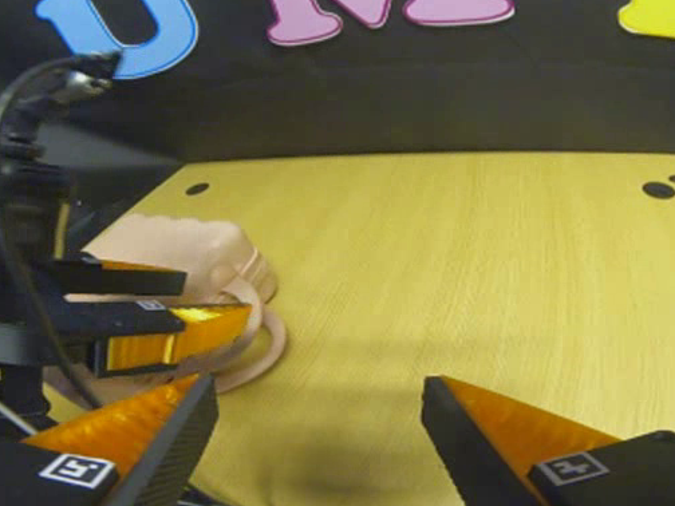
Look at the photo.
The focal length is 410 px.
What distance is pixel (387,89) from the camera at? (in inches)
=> The camera is 24.1 inches from pixel (387,89).
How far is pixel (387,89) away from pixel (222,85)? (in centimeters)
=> ~29.9 centimeters
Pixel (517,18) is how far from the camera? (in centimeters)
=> About 43.9 centimeters from the camera.
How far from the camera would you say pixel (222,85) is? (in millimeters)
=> Depth: 662 millimeters.
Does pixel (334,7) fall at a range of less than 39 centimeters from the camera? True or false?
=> false
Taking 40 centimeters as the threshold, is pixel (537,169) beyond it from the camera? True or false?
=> true
